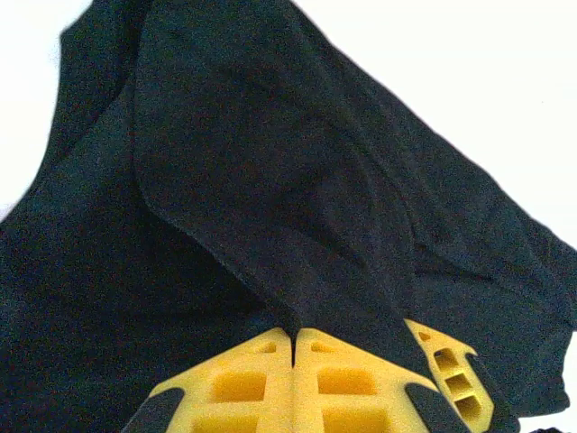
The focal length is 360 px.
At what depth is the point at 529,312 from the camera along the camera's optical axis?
1.442 feet

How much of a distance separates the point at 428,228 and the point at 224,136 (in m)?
0.208

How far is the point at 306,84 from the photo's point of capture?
9.13 inches

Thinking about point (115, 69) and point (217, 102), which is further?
point (217, 102)

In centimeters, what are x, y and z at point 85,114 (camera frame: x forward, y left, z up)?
(17.3, 10.0, 5.0)

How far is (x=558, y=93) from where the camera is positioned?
462mm

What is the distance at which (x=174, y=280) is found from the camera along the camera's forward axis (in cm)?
20.3

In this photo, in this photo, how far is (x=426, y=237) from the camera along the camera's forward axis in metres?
0.321

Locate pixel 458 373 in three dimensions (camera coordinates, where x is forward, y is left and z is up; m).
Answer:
(0.178, -0.086, -0.079)

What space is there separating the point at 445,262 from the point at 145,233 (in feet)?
0.907

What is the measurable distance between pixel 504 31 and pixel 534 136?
13.4 centimetres

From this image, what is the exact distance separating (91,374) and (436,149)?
1.024 feet

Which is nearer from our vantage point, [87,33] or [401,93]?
[87,33]

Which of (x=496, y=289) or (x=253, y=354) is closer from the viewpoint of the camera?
(x=253, y=354)

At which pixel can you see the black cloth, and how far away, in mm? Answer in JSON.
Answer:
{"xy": [225, 180], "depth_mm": 210}

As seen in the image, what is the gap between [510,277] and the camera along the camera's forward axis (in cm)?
40.4

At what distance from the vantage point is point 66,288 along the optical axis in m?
0.173

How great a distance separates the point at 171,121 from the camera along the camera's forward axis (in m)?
0.192
